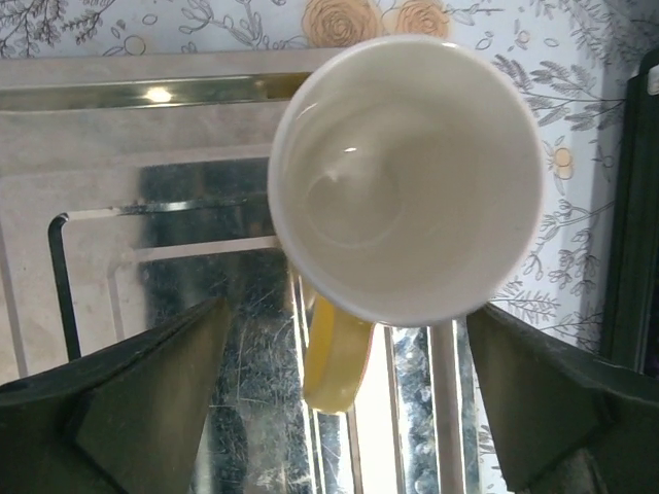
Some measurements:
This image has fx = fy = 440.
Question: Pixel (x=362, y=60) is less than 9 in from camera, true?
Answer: Yep.

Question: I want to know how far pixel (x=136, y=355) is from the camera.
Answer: The z-distance from the camera to pixel (x=136, y=355) is 3.7 in.

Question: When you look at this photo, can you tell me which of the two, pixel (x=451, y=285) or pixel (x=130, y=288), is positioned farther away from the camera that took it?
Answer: Of pixel (x=451, y=285) and pixel (x=130, y=288), the more remote from the camera is pixel (x=130, y=288).

